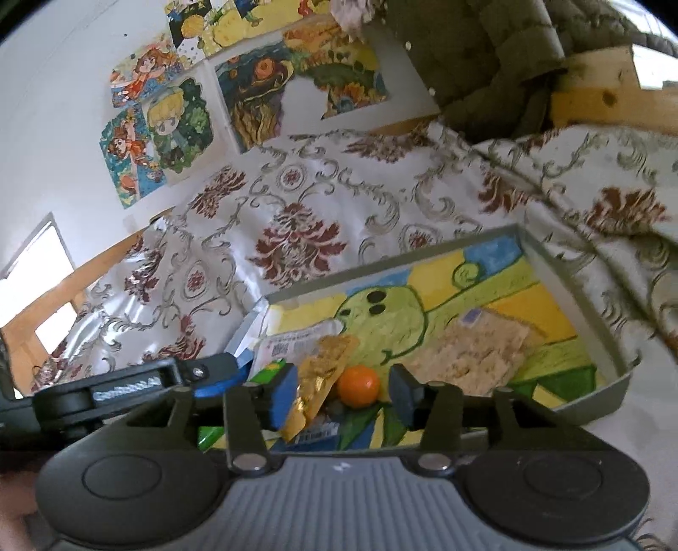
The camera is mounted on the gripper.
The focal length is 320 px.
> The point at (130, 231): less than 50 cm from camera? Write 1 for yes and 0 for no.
0
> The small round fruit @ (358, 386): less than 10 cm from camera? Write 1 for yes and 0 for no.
0
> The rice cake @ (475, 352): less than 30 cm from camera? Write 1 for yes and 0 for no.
1
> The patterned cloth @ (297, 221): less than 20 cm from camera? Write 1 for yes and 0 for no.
0
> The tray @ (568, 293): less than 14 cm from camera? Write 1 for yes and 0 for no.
0
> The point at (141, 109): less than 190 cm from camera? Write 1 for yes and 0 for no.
1
